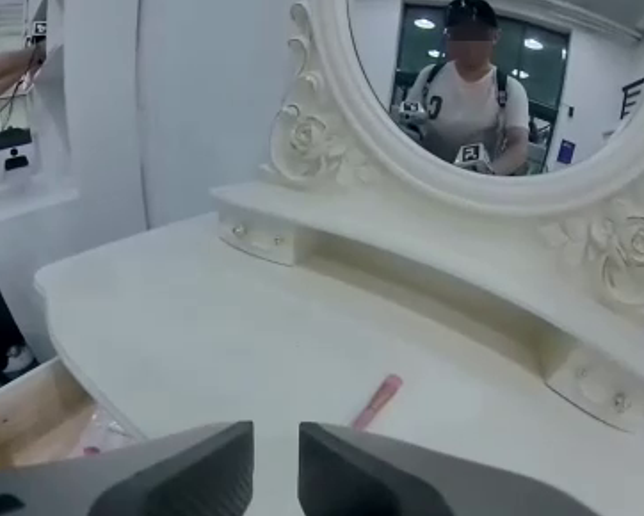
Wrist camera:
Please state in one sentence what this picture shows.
The picture shows a white dressing table with an ornate mirror and a slim pink object on its surface, seen from above a pair of dark gripper jaws, with a person reflected in the mirror.
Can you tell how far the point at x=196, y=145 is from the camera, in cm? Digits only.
67.2
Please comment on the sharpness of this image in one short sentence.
The image is somewhat soft, with fine details slightly blurred.
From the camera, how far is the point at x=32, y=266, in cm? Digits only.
57.2
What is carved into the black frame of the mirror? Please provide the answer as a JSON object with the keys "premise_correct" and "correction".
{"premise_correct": false, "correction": "The mirror frame is white rather than black, and it is decorated with carved flowers and scrolls."}
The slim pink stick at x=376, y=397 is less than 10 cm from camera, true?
no
